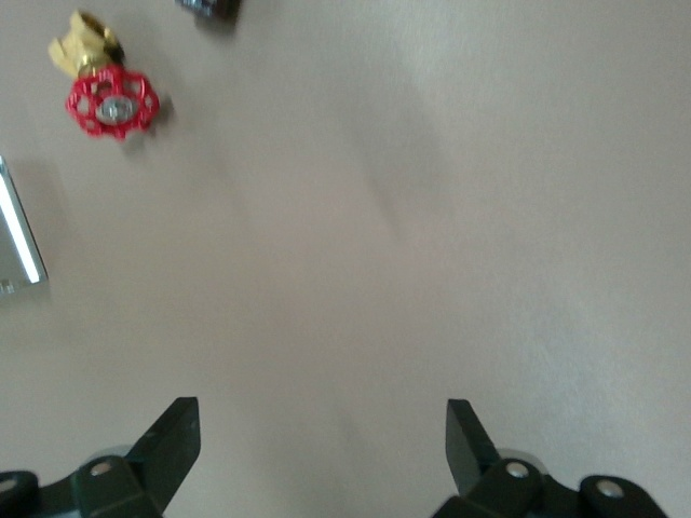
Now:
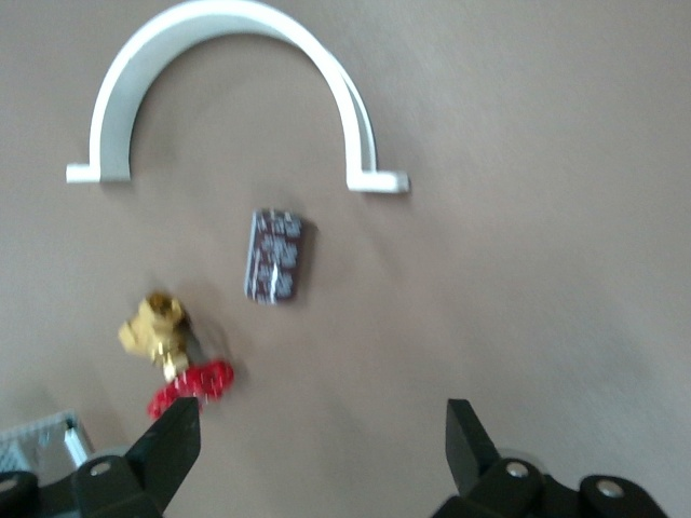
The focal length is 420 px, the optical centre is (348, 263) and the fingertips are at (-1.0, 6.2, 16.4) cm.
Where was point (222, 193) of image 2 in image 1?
out of view
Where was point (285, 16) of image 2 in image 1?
out of view
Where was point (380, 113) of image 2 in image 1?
out of view
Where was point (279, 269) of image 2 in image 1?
out of view
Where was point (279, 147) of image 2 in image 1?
out of view
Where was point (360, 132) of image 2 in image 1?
out of view
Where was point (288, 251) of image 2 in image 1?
out of view
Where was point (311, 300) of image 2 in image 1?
[239, 33]
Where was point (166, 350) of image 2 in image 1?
[93, 61]
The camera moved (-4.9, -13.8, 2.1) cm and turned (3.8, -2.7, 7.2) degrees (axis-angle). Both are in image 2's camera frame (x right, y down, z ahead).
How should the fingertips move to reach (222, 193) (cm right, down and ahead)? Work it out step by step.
In image 1: out of view, so can't triangulate
Estimated depth ≈ 24.9 cm
Right of the camera = (x - centre x) * depth / focal length = (222 - 348) * 24.9 / 420 = -7.5 cm
Down from the camera = (y - centre y) * depth / focal length = (193 - 263) * 24.9 / 420 = -4.2 cm
From the fingertips = (right, down, depth) - fingertips = (-7.5, -4.2, 24.9) - (-1.0, 6.2, 16.4) = (-6.5, -10.4, 8.5) cm
Would closing now pinch that exact spot? no
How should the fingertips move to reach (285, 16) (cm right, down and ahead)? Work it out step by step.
In image 1: out of view, so can't triangulate
Estimated depth ≈ 20.2 cm
Right of the camera = (x - centre x) * depth / focal length = (285 - 348) * 20.2 / 420 = -3.0 cm
Down from the camera = (y - centre y) * depth / focal length = (16 - 263) * 20.2 / 420 = -11.9 cm
From the fingertips = (right, down, depth) - fingertips = (-3.0, -11.9, 20.2) - (-1.0, 6.2, 16.4) = (-2.0, -18.1, 3.8) cm
Would closing now pinch that exact spot? no
